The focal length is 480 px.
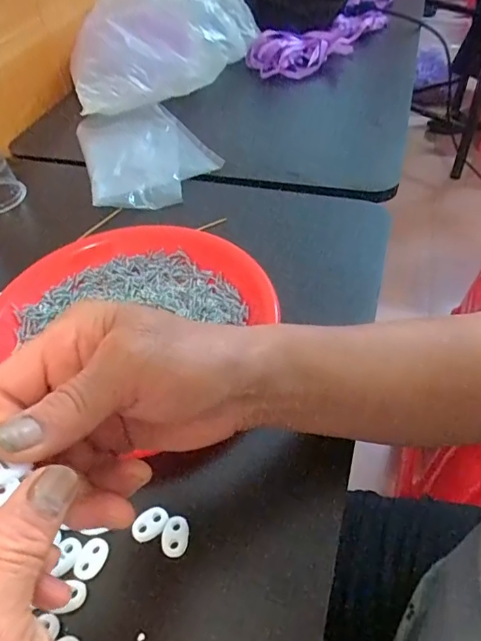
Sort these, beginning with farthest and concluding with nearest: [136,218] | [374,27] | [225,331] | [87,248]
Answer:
[374,27]
[136,218]
[87,248]
[225,331]

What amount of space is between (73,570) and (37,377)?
0.136 m

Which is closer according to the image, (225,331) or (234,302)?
(225,331)

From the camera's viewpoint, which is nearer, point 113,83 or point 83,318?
point 83,318

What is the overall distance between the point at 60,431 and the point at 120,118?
1.695 ft

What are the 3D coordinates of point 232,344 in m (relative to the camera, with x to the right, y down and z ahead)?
(-0.004, 0.012, 0.230)

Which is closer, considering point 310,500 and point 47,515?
point 47,515

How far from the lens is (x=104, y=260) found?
446 mm

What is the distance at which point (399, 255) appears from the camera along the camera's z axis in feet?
5.359

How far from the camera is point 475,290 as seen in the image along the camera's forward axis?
49.29 inches

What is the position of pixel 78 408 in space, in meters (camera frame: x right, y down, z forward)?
(-0.065, 0.035, 0.192)

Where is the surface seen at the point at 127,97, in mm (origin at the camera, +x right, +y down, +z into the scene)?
(-143, -282, 607)

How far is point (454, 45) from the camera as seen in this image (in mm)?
1894

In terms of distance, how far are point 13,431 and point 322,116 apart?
29.77 inches

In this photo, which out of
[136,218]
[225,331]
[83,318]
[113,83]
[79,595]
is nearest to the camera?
[83,318]

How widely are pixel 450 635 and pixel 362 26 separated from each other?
81.8 cm

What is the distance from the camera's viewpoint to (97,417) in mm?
196

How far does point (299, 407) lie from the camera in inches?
10.15

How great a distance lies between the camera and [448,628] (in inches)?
12.25

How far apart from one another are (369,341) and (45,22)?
677mm

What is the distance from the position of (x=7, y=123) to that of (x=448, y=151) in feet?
5.999

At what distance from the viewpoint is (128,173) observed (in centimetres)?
54.8

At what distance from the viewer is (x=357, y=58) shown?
73.1 cm
